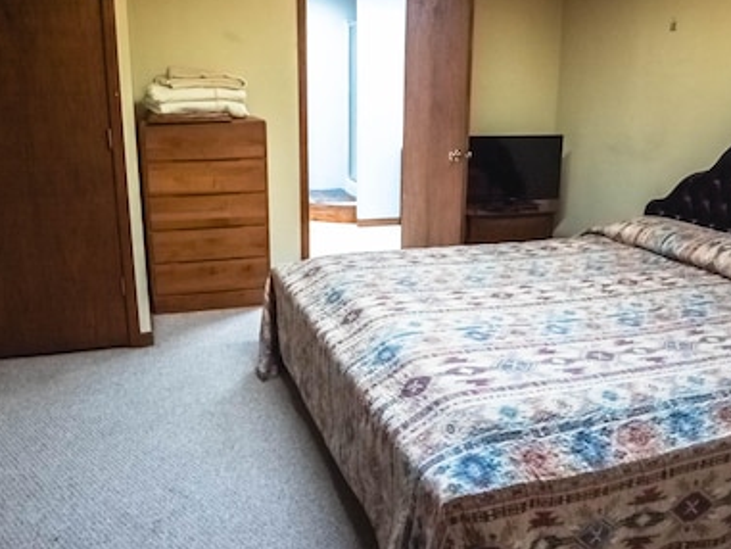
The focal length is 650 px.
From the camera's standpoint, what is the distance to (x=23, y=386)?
297 cm

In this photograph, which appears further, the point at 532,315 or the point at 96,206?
the point at 96,206

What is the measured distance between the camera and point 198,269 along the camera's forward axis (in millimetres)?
3866

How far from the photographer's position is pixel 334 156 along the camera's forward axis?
24.3ft

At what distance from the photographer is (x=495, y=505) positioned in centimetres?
140

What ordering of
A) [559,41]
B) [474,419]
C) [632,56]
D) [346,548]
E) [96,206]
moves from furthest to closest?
[559,41]
[632,56]
[96,206]
[346,548]
[474,419]

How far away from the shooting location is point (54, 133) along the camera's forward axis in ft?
10.1

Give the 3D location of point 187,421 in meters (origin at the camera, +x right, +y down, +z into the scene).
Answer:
(-0.73, 0.60, 2.69)

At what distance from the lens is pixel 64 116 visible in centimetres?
307

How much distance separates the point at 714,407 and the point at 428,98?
298 centimetres

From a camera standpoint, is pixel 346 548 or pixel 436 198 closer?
pixel 346 548

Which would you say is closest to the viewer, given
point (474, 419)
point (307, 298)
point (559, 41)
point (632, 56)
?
point (474, 419)

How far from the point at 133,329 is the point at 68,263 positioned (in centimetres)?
46

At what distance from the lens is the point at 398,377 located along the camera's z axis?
182cm

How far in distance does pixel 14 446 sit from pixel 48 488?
38 centimetres

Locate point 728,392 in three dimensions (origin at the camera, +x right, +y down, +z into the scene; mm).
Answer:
(936, 304, 1711)

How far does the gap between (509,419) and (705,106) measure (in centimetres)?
257

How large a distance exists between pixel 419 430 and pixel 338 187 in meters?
6.09

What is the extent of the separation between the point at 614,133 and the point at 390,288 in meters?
2.28

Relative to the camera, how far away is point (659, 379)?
1756 millimetres

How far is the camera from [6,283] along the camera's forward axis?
319cm

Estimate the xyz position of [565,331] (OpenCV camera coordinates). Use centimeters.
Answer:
(64, 18, 210)
